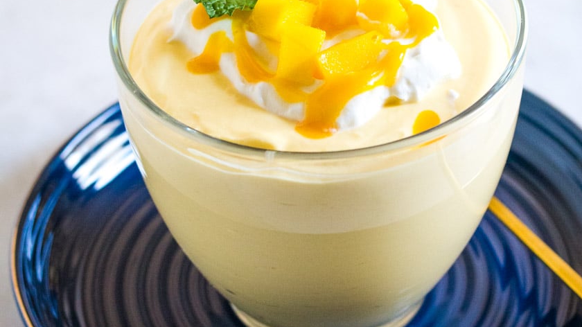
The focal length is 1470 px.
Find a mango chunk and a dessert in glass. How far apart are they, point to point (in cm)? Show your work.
Mango chunk: at (278, 16), depth ≈ 32.1 cm
Dessert in glass: at (320, 110), depth ≈ 30.9 cm
Offset across the image ≈ 2.3 cm
Depth offset = 32.1 - 30.9 = 1.2 cm
Total distance = √(offset across the image² + depth offset²) = √(2.3² + 1.2²) = 2.6 cm
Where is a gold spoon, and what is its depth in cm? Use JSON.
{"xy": [580, 287], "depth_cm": 35.1}
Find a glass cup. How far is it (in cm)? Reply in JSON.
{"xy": [323, 203], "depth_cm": 30.4}
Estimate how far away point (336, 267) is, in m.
0.32
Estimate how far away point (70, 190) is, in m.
0.39
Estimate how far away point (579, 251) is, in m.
0.37
